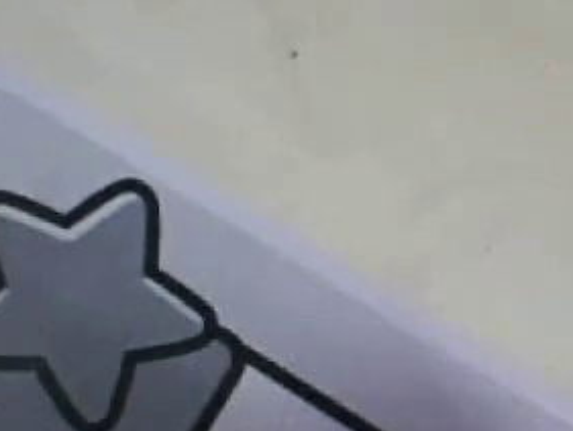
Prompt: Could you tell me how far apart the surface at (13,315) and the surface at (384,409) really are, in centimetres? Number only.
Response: 5.9

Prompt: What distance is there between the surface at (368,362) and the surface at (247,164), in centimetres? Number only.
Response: 3.7

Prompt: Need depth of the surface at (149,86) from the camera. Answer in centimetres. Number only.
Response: 16.5

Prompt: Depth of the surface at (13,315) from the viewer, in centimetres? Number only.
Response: 15.9

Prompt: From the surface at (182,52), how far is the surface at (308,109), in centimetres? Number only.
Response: 2.2

